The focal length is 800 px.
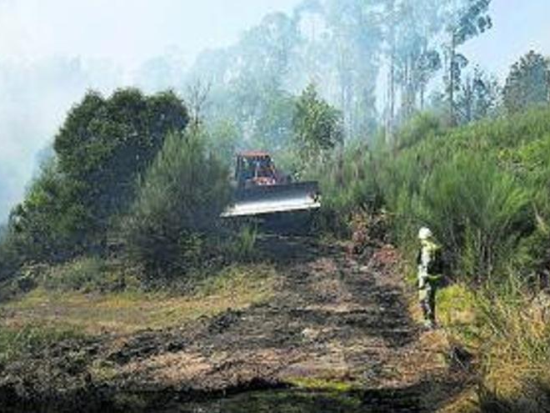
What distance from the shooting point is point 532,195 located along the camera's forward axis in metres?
13.7

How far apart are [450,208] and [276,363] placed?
18.4 feet

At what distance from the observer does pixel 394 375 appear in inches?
357

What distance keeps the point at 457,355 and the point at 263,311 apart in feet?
21.1

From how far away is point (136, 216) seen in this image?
827 inches

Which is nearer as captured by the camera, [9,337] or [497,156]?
[9,337]

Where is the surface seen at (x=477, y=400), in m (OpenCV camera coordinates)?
(1.69, 1.62, 6.63)

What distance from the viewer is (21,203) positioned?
25.4m

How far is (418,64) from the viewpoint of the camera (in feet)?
235

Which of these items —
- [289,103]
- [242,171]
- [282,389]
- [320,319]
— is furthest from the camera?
[289,103]

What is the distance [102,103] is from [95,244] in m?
4.57

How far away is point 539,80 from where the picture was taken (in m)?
59.8

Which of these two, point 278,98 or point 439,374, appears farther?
point 278,98

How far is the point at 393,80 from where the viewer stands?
78.5m

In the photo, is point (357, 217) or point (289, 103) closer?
point (357, 217)

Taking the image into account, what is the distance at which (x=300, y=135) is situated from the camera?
35.9m

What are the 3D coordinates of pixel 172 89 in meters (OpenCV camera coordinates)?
(-3.38, -3.86, 26.54)

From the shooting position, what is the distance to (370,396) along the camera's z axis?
8.10 meters

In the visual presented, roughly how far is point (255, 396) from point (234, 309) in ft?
23.7

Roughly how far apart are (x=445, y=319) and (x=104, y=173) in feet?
48.3

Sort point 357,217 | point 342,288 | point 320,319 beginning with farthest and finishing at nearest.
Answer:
point 357,217
point 342,288
point 320,319

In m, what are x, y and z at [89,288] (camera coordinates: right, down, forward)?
(-4.70, 2.07, 20.38)

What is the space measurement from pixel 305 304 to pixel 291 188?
9.29 meters
